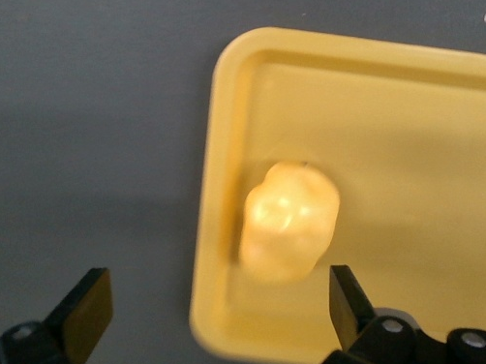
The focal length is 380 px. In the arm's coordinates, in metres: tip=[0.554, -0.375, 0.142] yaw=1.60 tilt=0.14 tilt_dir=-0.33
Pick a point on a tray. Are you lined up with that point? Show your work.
Tray: at (430, 139)
Where the gripper would land: (241, 189)
Gap right in the picture ≈ 0.147 m
Gap up in the picture ≈ 0.038 m
Picture right, in the arm's axes = (cos(yaw), sin(yaw)) = (cos(1.60), sin(1.60)) = (-0.029, 1.000)
Picture up, in the arm's axes = (-sin(yaw), cos(yaw)) = (-1.000, -0.029)
Move = gap right × picture right + gap up × picture up = 0.147 × (-0.029, 1.000) + 0.038 × (-1.000, -0.029) = (-0.042, 0.146) m
New position = tip + move = (0.554, -0.375) + (-0.042, 0.146) = (0.512, -0.229) m
Length of the move = √((-0.042)² + 0.146²) = 0.152 m
Lined up (within 0.02 m)? 0.152 ≥ 0.02, so no
